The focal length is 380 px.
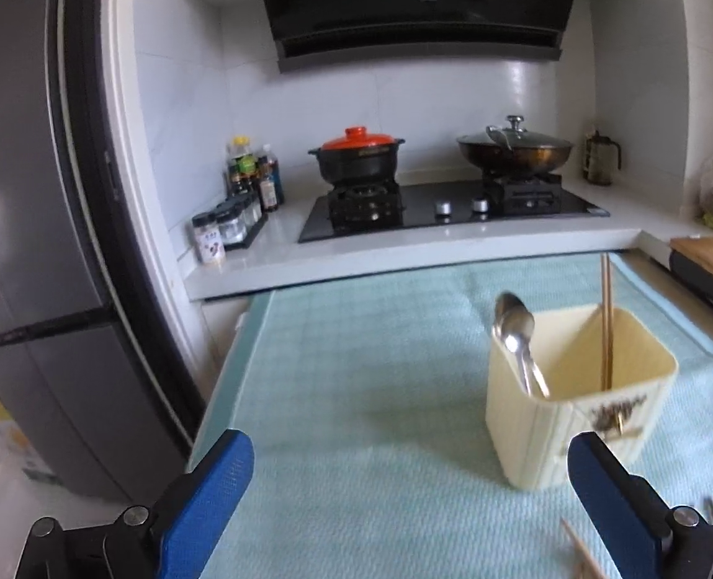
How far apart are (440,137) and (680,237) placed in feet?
2.698

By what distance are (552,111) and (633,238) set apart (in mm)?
663

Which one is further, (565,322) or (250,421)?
(250,421)

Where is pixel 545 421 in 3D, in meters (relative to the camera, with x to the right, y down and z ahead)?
(0.145, 0.101, 0.257)

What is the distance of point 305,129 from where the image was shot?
1188mm

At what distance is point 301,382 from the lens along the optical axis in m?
0.520

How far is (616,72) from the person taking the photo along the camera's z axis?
91.0 centimetres

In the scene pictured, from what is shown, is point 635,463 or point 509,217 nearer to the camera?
point 635,463

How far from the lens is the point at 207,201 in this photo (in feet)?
3.162

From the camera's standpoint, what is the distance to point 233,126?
3.840ft

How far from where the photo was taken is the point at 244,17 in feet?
3.307

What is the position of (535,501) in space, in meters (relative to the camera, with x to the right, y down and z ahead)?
(0.167, 0.202, 0.296)

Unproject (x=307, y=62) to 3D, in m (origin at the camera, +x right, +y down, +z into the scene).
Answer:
(-0.169, -0.688, 1.015)

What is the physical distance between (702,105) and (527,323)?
3.174 feet

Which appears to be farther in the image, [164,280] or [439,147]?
[439,147]

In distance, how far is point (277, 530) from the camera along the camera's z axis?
317 mm

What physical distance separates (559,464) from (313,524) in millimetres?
241

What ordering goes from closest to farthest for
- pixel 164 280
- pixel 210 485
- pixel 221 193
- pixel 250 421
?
pixel 210 485 < pixel 250 421 < pixel 164 280 < pixel 221 193

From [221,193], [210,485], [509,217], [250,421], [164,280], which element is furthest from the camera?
[221,193]

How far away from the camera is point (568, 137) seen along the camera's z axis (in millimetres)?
1160

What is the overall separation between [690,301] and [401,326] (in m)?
0.566

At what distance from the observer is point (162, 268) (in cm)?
70.3

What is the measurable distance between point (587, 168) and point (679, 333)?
0.884 meters
